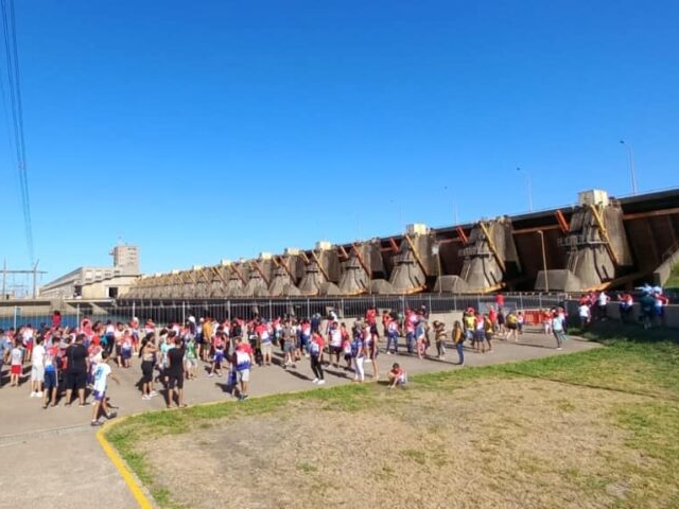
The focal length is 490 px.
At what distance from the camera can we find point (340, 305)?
101 ft

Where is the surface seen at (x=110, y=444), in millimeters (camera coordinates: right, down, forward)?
(-4213, 3519, 8475)

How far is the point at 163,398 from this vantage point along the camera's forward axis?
12784mm

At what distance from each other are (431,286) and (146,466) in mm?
64980

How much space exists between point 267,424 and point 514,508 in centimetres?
518

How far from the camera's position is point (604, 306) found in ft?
93.4

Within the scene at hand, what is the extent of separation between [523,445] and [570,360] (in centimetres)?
1118

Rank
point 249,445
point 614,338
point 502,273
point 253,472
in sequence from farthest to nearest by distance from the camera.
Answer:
point 502,273, point 614,338, point 249,445, point 253,472

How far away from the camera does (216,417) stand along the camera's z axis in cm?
1082

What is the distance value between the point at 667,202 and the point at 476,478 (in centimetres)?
5275

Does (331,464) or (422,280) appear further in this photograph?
(422,280)

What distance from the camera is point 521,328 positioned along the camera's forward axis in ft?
93.9

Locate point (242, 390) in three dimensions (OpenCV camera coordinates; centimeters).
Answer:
(-273, 377, 1335)

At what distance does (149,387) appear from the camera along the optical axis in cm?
1292

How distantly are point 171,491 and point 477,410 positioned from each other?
753cm

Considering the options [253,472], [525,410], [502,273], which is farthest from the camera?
[502,273]

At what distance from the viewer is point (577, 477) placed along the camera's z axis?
779 cm

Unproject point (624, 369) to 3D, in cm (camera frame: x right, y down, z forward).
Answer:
(869, 363, 1743)

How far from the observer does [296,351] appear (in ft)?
65.0

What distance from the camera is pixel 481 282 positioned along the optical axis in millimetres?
58901

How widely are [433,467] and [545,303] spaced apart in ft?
90.3

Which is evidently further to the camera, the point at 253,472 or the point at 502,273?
the point at 502,273
